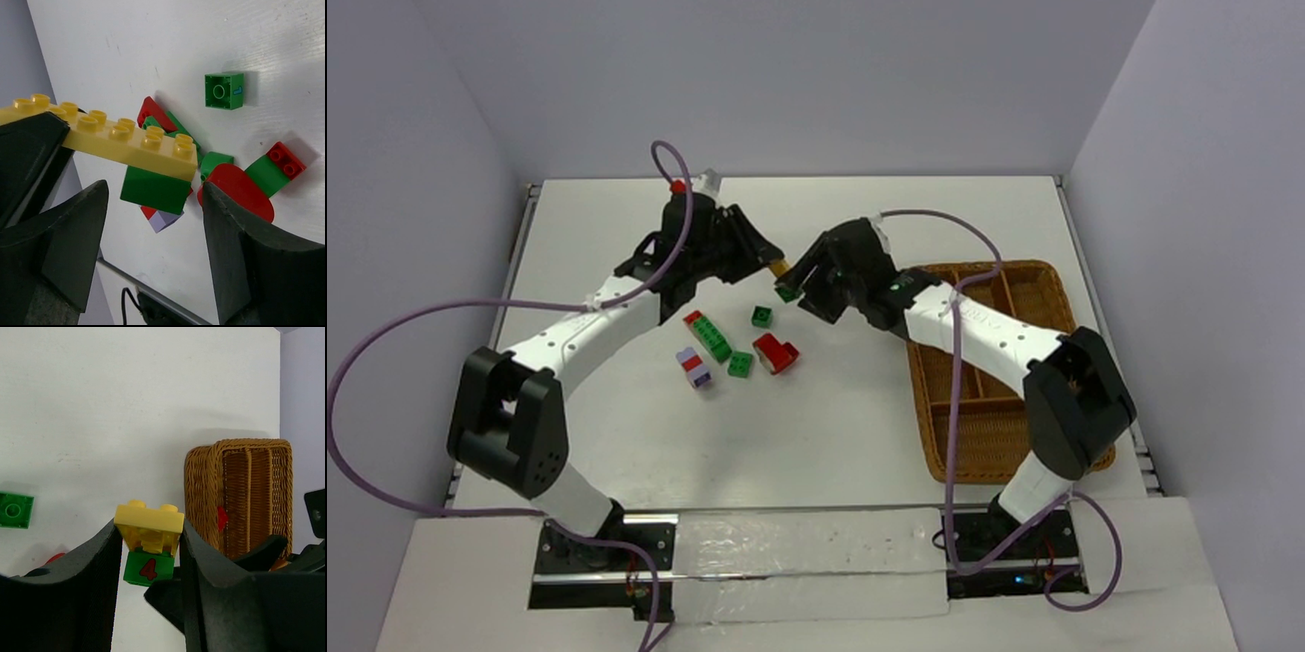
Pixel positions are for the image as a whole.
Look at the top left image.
> Which is nearer to the fingertips of the gripper, the green cube at (224, 90) or the green lego at (155, 187)? Answer in a sentence.
Of the two candidates, the green cube at (224, 90) and the green lego at (155, 187), the one nearest the TCP is the green lego.
